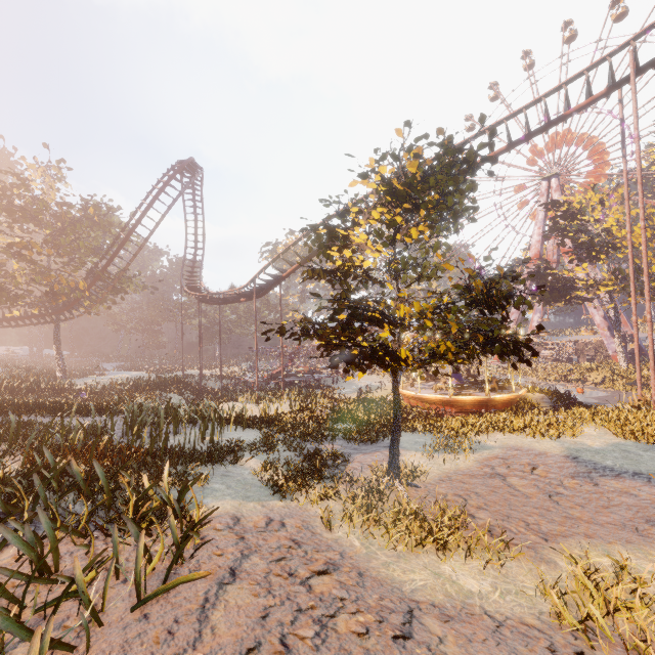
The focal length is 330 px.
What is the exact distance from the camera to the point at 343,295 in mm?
8742

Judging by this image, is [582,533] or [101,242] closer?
[582,533]

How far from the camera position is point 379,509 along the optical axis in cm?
666

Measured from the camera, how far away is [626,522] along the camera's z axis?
20.1 ft

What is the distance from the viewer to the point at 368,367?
661cm

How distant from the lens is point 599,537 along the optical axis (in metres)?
5.71

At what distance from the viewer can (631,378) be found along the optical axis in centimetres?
2923

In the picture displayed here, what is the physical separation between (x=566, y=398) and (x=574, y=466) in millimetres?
13298

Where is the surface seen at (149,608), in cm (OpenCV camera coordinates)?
(-172, 272, 318)

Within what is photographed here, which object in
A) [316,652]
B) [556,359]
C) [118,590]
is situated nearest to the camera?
[316,652]

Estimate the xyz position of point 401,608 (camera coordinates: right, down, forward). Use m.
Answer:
(0.84, 3.18, 3.71)

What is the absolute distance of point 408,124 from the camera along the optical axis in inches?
249

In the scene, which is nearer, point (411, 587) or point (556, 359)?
point (411, 587)

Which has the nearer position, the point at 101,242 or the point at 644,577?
the point at 644,577

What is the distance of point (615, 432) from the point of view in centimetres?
1128

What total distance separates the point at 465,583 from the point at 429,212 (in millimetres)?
5963

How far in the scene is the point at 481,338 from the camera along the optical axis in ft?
17.5

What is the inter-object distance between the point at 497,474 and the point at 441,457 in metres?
1.61

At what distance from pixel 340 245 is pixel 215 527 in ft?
19.8

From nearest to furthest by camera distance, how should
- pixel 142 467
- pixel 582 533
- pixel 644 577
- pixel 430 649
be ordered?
pixel 430 649, pixel 644 577, pixel 582 533, pixel 142 467

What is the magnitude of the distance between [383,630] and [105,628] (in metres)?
2.56

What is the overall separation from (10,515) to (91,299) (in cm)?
3434

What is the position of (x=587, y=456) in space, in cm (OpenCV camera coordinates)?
(741, 368, 932)
